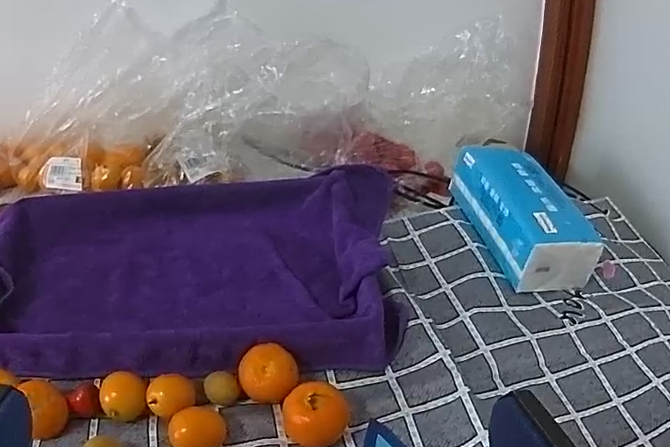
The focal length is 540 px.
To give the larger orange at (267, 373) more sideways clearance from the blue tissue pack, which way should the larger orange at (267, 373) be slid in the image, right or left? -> left
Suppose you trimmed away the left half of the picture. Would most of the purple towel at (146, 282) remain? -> no
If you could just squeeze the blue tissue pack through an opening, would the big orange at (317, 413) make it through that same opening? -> yes
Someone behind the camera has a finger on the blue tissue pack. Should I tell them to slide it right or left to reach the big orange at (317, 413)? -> left
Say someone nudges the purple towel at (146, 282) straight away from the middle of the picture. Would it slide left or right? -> left
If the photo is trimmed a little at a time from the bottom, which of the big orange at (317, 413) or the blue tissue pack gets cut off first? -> the big orange
